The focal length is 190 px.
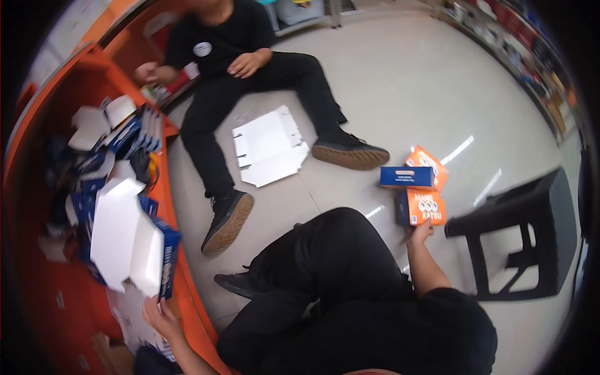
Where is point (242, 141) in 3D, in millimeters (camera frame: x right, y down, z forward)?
(-262, -237, 828)

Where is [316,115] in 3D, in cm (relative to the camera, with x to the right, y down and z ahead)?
(6.7, -32.4, 75.1)

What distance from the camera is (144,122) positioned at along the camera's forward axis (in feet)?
1.992

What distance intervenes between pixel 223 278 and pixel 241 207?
0.265m

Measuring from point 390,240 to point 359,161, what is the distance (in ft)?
0.965

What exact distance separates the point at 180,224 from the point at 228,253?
1.055ft

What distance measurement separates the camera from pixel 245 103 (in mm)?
921

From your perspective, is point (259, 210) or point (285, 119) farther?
point (285, 119)

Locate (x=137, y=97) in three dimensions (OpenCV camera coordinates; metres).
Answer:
(-0.799, -0.478, 0.602)

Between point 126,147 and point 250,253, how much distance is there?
28.22 inches

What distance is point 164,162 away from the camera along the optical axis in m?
0.679

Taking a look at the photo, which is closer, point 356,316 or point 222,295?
point 356,316

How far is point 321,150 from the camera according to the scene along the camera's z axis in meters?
0.667

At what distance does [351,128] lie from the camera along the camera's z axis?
62.96 inches

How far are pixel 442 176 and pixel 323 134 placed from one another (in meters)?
0.493

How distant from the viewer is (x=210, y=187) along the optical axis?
721 mm

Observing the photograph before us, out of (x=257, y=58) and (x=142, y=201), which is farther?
(x=257, y=58)

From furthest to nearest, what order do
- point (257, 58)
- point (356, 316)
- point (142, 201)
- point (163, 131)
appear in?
1. point (163, 131)
2. point (257, 58)
3. point (142, 201)
4. point (356, 316)

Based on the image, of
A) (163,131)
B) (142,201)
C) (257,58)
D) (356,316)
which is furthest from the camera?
(163,131)

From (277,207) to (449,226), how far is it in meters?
0.657

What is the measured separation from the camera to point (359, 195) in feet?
2.176

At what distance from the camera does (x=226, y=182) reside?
75.1 cm

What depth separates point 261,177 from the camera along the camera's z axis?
0.739 m
